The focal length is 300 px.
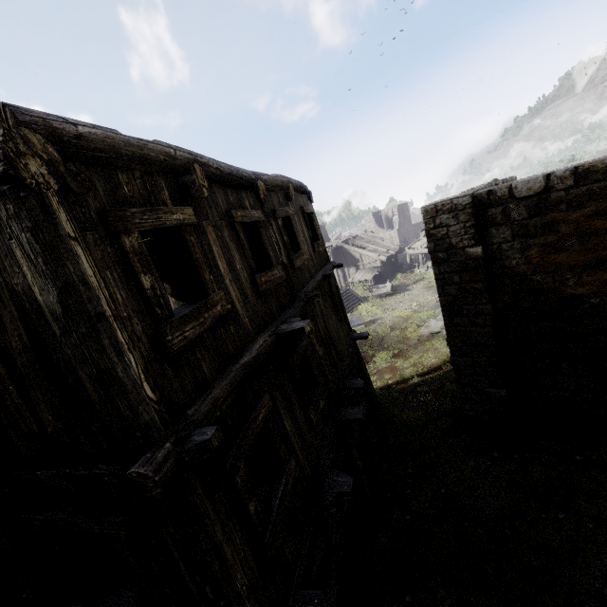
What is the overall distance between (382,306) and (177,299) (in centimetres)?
2007

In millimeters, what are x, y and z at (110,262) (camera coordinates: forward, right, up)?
(2672, -1699, 363)

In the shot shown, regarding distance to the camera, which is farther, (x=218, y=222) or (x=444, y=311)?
(x=444, y=311)

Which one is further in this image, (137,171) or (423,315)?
(423,315)

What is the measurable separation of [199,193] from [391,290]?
92.5 ft

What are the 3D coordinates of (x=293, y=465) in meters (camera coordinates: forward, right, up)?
(4.57, -0.15, -2.44)

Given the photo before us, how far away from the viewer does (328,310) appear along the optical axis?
9055 millimetres

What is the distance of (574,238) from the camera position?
22.8 ft

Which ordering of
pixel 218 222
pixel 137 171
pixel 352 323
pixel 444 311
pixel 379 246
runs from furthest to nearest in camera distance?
pixel 379 246
pixel 352 323
pixel 444 311
pixel 218 222
pixel 137 171

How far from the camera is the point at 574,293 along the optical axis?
7.29 meters

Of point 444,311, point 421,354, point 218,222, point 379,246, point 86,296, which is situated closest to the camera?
point 86,296

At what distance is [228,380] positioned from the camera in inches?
140

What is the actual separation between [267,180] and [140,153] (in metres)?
3.85

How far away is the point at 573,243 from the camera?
702 cm

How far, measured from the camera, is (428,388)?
13695 mm

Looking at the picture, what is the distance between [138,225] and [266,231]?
3.45m

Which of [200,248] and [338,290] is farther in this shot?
[338,290]

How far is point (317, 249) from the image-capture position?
9.38 meters

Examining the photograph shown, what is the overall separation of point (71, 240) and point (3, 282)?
68cm

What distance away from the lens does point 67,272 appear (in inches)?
90.3

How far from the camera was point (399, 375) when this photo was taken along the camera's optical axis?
15.9 meters

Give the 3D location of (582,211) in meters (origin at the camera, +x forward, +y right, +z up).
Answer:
(6.70, 6.17, 2.04)

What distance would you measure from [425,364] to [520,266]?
9.20 meters
